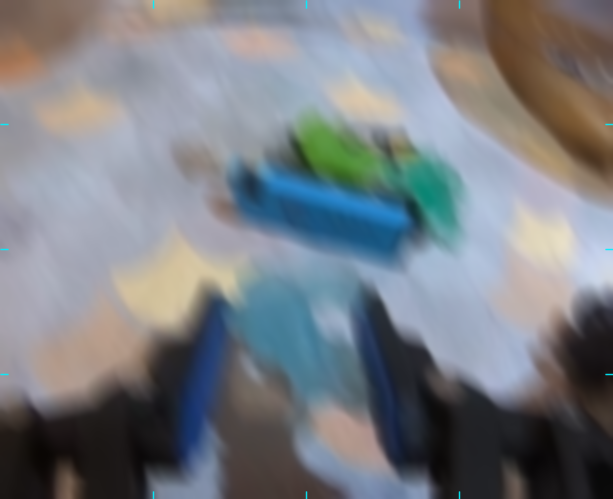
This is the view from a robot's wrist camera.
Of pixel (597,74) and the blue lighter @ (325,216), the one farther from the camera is pixel (597,74).
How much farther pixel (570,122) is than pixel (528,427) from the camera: 17.3 centimeters.
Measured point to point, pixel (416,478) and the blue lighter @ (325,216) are 11.0 centimeters apart.
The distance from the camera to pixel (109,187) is 18.6 centimeters.
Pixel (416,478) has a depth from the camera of 12.5 centimeters.
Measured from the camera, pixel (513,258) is 20.0 centimeters away.
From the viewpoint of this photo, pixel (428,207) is 18.6 centimeters away.
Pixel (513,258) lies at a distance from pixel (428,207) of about 5.9 centimeters.
